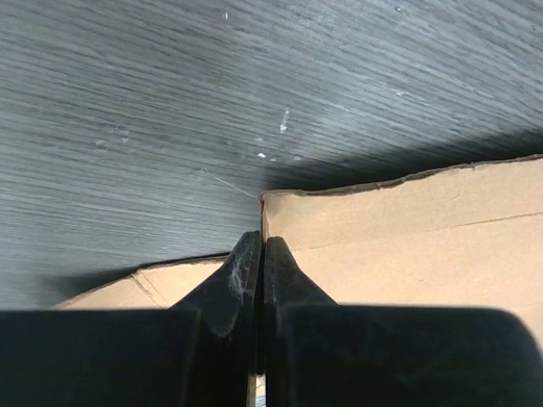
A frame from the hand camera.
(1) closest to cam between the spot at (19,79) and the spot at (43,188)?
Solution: The spot at (19,79)
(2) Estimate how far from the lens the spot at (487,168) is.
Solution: 158 mm
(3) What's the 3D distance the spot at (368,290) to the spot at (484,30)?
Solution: 185 mm
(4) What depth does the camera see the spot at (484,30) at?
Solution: 106 mm
